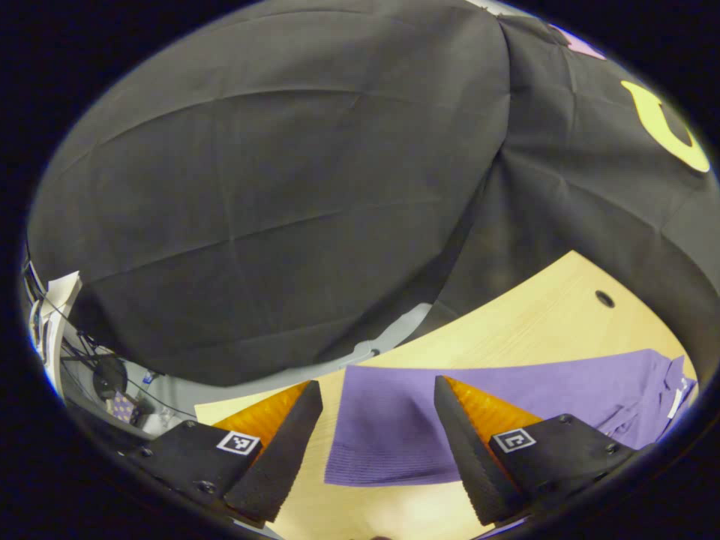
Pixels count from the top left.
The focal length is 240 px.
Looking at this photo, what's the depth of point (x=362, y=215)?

66.6cm

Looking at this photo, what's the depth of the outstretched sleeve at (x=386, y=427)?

14.9cm

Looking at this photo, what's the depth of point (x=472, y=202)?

79.9cm

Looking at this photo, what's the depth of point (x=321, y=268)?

71.7cm

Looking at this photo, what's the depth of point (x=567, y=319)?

23.2cm

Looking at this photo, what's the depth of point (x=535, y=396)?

15.6cm

